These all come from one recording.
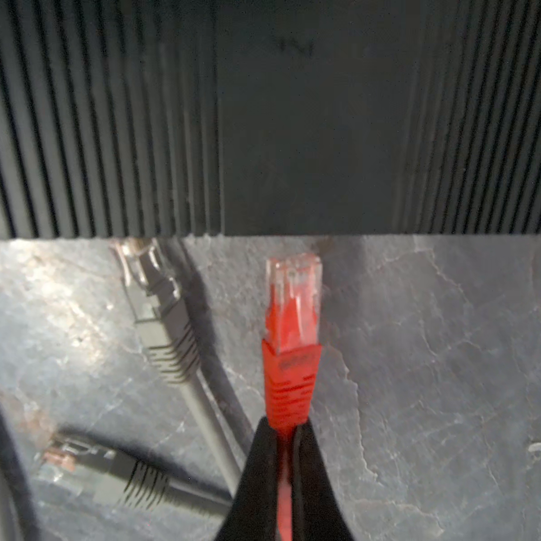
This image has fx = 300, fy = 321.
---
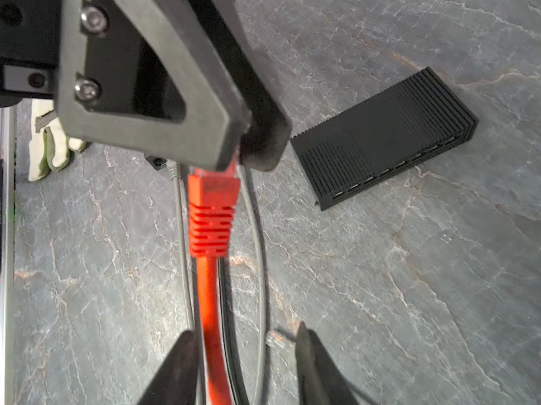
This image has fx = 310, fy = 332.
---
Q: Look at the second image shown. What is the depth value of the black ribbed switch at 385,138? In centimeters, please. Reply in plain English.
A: By my estimate, the black ribbed switch at 385,138 is 26.4 centimetres from the camera.
